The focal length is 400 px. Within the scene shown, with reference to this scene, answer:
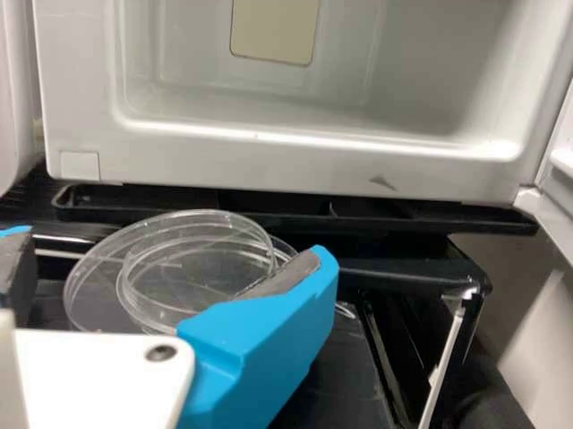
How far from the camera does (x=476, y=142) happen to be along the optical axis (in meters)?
0.32

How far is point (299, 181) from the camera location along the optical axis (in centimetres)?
25.8

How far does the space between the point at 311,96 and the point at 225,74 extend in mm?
111

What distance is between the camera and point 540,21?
269mm

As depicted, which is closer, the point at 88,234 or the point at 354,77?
the point at 88,234

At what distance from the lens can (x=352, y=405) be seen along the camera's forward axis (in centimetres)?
15.4

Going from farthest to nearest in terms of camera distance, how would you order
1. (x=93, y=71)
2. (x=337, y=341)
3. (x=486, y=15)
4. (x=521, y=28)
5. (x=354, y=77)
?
1. (x=354, y=77)
2. (x=486, y=15)
3. (x=521, y=28)
4. (x=93, y=71)
5. (x=337, y=341)

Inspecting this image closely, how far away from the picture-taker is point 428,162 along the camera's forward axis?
0.27m

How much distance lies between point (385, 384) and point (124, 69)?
352mm

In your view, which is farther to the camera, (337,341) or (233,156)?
(233,156)

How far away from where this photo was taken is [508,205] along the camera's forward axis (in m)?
0.30

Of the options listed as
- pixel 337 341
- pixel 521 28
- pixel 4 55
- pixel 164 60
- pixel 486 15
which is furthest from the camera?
pixel 164 60

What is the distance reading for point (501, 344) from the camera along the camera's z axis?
14.70 inches

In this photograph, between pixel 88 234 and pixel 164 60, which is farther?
pixel 164 60

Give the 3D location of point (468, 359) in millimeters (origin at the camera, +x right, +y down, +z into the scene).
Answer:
(162, 130, 358)

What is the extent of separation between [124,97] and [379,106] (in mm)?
343

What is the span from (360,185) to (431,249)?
0.290 feet

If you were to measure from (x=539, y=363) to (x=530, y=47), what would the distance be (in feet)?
0.79

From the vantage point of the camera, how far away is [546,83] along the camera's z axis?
0.880 ft

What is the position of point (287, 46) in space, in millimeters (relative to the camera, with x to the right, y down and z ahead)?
(3, -204, 489)

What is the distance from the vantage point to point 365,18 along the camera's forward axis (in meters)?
0.49

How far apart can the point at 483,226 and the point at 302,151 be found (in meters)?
0.14

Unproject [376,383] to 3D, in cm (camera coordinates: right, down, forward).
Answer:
(3.7, 7.0, 16.5)
